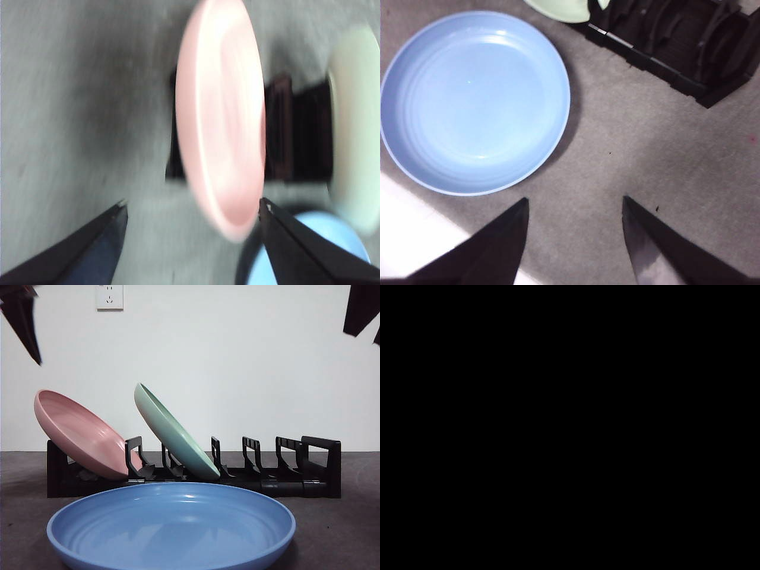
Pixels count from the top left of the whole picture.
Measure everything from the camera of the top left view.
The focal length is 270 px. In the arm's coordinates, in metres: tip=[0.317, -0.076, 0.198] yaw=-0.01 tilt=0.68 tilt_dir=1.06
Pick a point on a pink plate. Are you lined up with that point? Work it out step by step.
Pink plate: at (221, 113)
Spot straight below the gripper: (135, 205)
Gap right in the image ≈ 0.066 m
Gap up in the image ≈ 0.086 m
Image right, in the arm's axes = (cos(yaw), sin(yaw)) = (cos(-0.01), sin(-0.01)) = (1.000, -0.010)
Image up, in the arm's axes = (-sin(yaw), cos(yaw)) = (0.010, 1.000)
Move = gap right * image right + gap up * image up = 0.066 * (1.000, -0.010) + 0.086 * (0.010, 1.000) = (0.067, 0.085) m
Goal = tip + move = (0.317, -0.076) + (0.067, 0.085) = (0.384, 0.009) m
Length of the move = sqrt(0.067^2 + 0.085^2) = 0.108 m
Lined up (within 0.02 m)? 0.108 >= 0.02, so no
